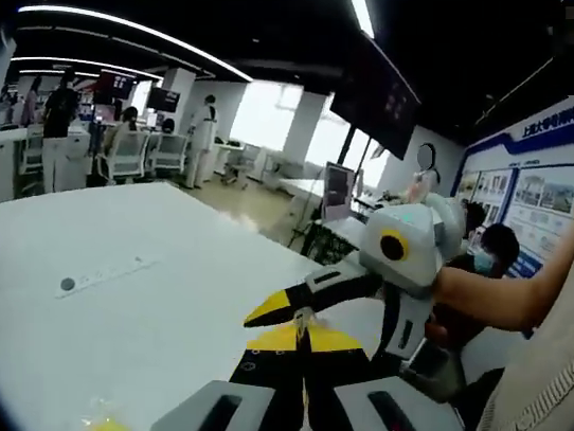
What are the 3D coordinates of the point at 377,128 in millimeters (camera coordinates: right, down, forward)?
(366, -360, 818)

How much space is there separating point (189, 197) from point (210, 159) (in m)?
3.105

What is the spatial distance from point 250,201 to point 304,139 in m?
2.107

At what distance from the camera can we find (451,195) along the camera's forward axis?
11.497 ft

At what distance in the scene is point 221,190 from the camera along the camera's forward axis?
4079 mm

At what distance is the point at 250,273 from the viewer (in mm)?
600

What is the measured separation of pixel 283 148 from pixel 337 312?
496.5 cm

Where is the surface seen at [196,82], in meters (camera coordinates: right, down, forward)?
(-2.921, -4.204, 5.770)

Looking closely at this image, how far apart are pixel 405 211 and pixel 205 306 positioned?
42.3cm

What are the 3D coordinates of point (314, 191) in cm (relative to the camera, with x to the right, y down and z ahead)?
(27.7, -25.2, 229.6)

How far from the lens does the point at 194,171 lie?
11.155ft

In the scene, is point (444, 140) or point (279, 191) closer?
point (444, 140)

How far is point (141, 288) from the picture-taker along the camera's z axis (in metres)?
0.391

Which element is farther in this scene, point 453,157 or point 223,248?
point 453,157

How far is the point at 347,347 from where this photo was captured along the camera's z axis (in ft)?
0.242

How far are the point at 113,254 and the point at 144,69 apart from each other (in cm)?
737.0

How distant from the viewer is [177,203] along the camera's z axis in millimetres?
882

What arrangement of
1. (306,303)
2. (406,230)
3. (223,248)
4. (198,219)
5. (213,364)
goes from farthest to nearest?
(198,219) > (223,248) > (213,364) > (306,303) > (406,230)

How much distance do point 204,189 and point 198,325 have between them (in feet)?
12.251

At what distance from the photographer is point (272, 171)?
16.433 feet

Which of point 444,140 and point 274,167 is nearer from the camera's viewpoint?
point 444,140

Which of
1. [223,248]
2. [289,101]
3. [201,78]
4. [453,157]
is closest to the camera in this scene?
[223,248]

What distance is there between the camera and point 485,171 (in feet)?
7.185
